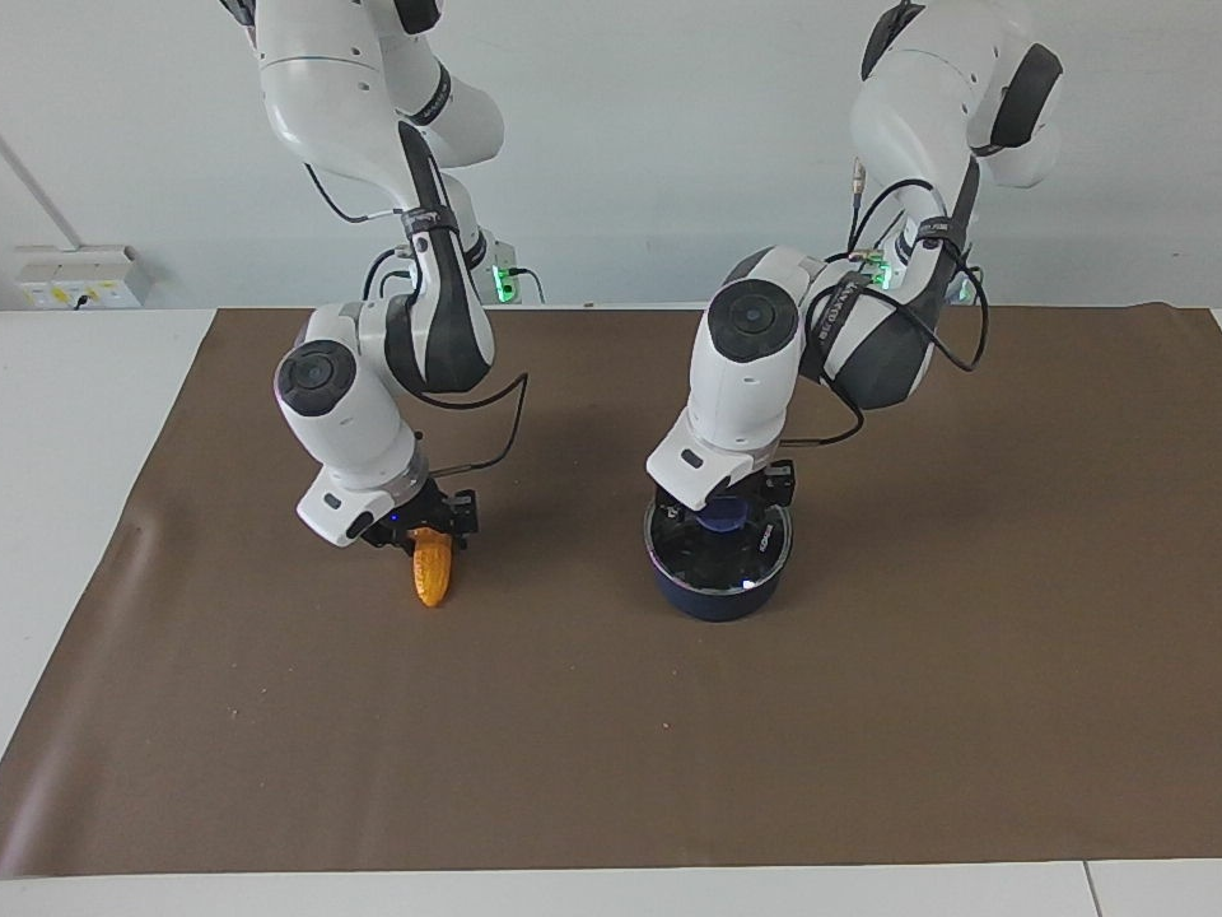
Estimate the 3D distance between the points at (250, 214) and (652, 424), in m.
1.303
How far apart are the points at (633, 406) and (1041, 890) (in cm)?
75.1
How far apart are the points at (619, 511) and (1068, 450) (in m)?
0.630
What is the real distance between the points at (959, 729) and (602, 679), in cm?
40.1
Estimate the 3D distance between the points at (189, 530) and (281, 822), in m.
0.405
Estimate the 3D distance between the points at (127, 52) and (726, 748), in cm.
169.0
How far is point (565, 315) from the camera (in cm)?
123.8
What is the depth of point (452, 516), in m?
0.911
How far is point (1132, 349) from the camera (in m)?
1.208
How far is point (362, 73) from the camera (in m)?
0.718
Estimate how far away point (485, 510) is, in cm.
101.8
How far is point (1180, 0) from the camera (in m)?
1.500
